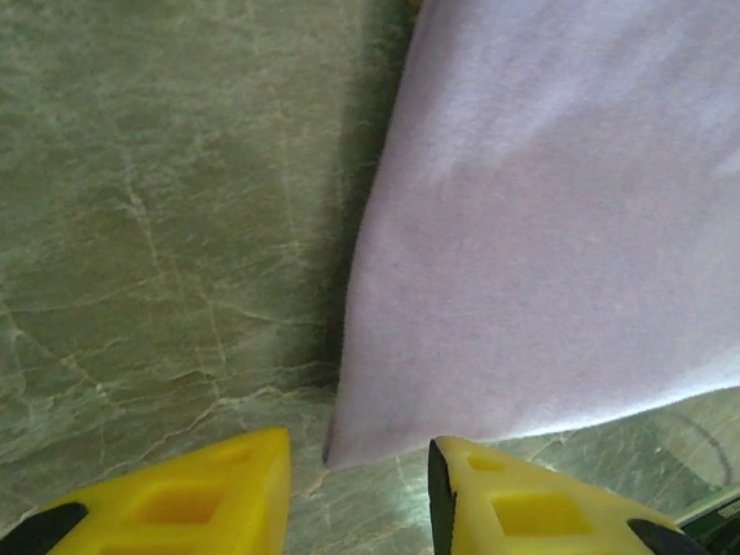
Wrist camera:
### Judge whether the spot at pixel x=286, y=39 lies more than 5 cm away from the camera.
yep

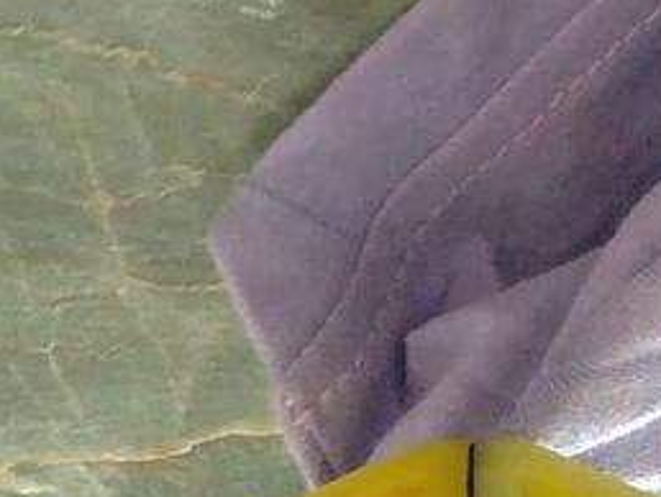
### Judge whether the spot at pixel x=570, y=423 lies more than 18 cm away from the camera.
nope

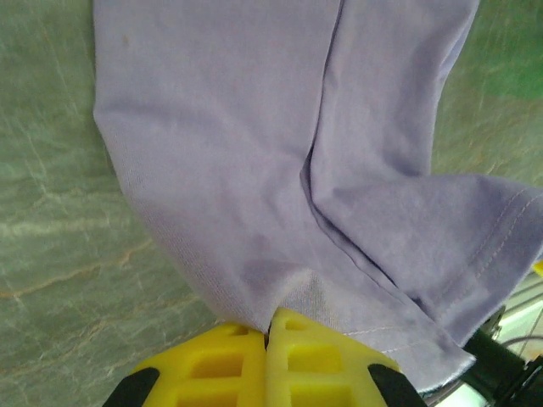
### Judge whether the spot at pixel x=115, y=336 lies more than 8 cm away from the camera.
yep

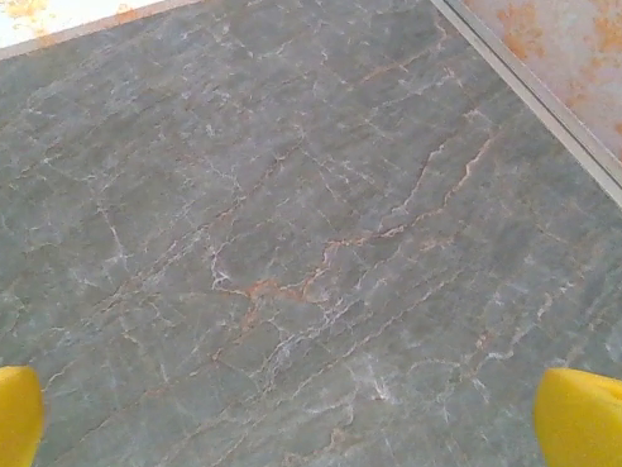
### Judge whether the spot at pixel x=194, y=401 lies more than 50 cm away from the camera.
nope

